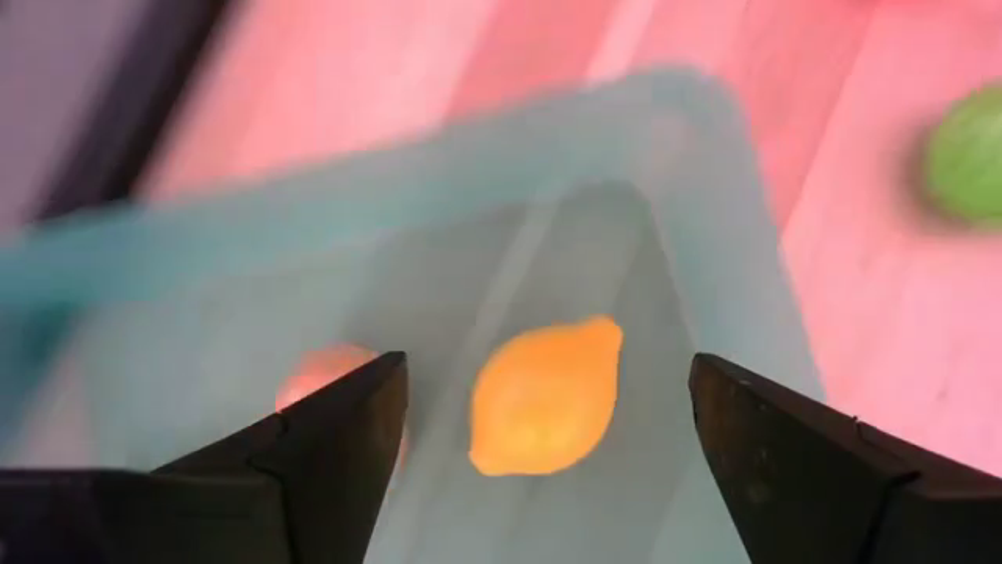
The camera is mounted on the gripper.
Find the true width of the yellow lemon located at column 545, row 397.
About 4.4 centimeters.
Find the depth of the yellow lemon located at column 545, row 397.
Around 14.6 centimeters.
